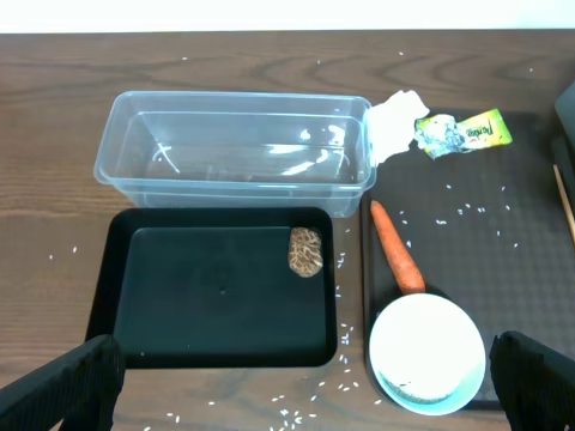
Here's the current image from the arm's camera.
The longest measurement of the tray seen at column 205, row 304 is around 276 mm.
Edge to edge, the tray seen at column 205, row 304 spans 188 mm.
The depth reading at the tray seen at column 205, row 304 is 468 mm.
